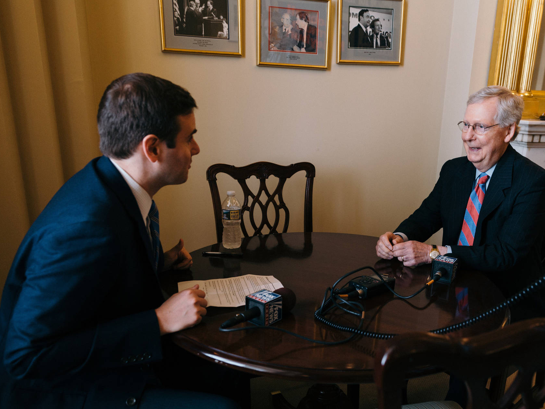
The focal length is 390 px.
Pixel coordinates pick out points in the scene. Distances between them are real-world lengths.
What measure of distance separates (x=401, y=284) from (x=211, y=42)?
5.71ft

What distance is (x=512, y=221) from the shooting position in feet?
4.92

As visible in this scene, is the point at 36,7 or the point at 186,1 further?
the point at 186,1

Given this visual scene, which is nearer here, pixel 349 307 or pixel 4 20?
pixel 349 307

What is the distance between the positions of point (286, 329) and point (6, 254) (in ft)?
4.39

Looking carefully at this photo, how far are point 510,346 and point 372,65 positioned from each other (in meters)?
2.33

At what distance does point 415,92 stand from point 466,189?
1176 mm

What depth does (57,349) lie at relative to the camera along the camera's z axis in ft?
2.86

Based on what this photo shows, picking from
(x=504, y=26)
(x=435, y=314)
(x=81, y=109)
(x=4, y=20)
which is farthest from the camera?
(x=504, y=26)

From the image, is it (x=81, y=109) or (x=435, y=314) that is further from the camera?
(x=81, y=109)

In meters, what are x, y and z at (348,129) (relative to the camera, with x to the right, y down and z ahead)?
(0.52, -0.51, 2.61)

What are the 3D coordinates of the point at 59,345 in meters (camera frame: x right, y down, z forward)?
(-0.47, 0.31, 0.87)

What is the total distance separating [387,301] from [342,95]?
5.67 ft

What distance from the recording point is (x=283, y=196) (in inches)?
102

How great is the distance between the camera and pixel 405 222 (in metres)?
1.88

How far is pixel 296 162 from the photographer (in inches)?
99.5

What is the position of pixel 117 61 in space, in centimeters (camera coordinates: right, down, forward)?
(-86, -80, 218)

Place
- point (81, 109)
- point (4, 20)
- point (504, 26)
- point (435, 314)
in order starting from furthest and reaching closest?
point (504, 26), point (81, 109), point (4, 20), point (435, 314)

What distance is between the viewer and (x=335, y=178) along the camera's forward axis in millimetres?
2676

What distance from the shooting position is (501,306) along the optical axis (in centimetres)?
101

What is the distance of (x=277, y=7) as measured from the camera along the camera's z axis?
2311 mm

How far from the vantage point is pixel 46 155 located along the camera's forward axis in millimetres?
1761

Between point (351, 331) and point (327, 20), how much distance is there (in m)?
2.05
